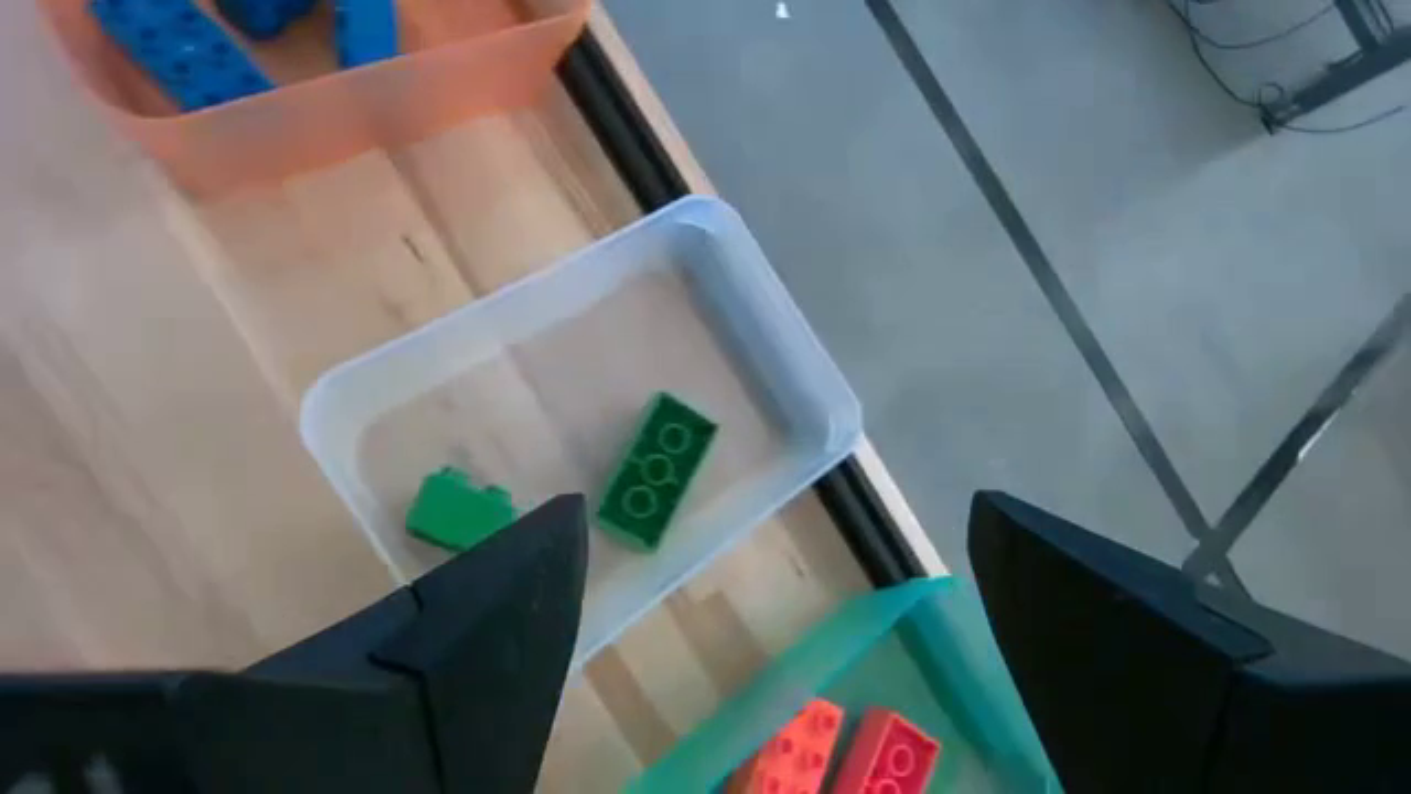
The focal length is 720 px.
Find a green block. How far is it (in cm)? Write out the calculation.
Location: (658, 466)
Edges: (621, 539), (688, 407)
Size in the image = sqrt((688 - 621)^2 + (539 - 407)^2) = 148 px
Real size: about 6.6 cm
Depth = focal length * real size / size in the image = 720 * 6.6 / 148 = 32.1 cm
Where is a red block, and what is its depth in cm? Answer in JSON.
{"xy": [894, 753], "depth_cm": 32.6}
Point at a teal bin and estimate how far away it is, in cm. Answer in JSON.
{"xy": [898, 653], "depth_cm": 36.0}
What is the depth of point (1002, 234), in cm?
170.4
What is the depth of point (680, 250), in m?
0.347
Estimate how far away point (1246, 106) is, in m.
2.277
